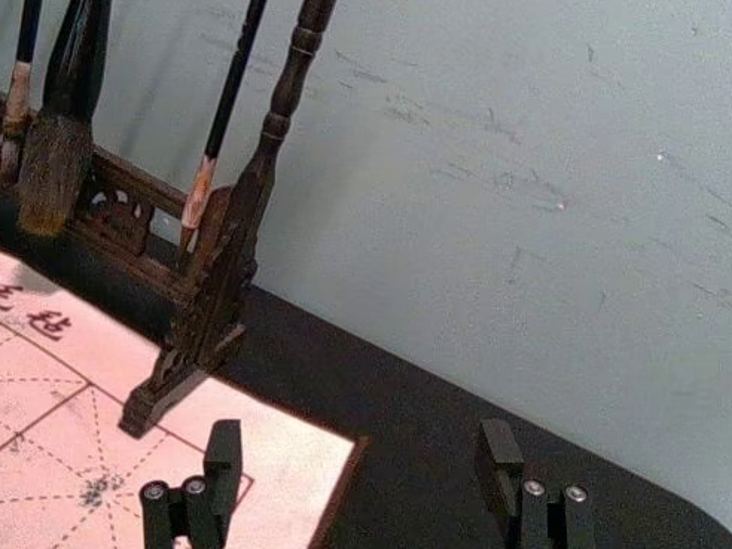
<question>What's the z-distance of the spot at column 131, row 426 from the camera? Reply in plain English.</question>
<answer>The spot at column 131, row 426 sits about 28.6 cm away.</answer>
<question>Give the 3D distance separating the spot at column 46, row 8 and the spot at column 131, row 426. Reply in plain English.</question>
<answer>Around 33.3 cm, point to point.</answer>
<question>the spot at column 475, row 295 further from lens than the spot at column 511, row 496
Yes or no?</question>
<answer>Yes</answer>
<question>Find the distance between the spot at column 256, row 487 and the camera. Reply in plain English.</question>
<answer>29.1 cm, roughly.</answer>
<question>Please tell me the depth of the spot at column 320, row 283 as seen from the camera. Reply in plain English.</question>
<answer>Looks like 43.9 cm.</answer>
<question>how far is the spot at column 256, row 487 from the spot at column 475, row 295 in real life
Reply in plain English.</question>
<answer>~20.1 cm</answer>
